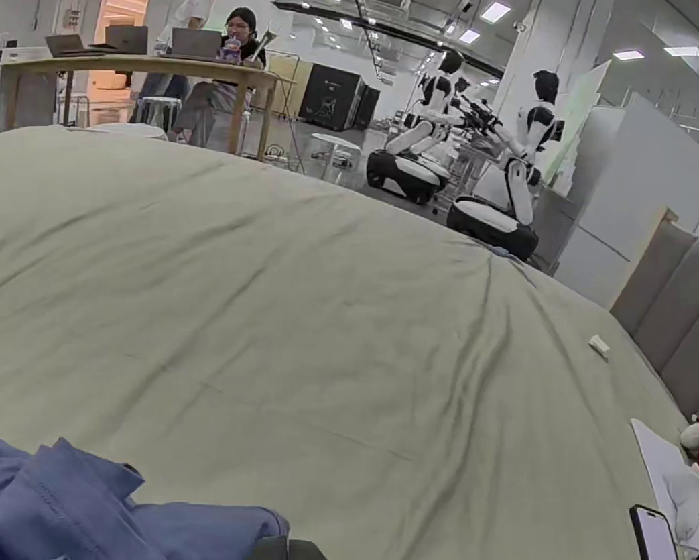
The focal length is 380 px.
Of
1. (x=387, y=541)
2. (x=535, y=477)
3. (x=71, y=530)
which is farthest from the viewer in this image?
(x=535, y=477)

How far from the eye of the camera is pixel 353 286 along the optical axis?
487mm

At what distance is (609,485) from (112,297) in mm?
559

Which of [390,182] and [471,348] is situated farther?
[390,182]

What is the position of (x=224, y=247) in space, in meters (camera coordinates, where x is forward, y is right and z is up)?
(0.471, -0.157, 0.045)

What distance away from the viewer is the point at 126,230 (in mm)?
436

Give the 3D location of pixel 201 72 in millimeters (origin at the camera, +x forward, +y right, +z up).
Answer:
(1574, -638, 1012)

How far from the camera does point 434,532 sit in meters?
0.21

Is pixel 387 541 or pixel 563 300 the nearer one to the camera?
pixel 387 541

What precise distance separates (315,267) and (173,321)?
0.22m

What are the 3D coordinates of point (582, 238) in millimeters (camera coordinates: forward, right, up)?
(2721, 1832, 418)

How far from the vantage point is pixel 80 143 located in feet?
2.62

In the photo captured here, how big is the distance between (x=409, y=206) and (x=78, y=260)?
3289mm

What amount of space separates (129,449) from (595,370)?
0.68 metres

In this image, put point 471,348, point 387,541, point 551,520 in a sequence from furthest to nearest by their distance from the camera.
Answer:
point 471,348 > point 551,520 > point 387,541

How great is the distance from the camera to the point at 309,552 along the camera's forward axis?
0.08 metres

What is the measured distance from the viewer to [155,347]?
276 millimetres

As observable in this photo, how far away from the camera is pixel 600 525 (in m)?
0.27

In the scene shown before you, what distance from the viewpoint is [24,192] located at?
469 millimetres

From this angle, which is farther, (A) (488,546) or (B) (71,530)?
(A) (488,546)

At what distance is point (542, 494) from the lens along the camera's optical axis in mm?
279

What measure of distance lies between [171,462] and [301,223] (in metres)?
0.49

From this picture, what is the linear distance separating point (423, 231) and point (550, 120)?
2.24 meters
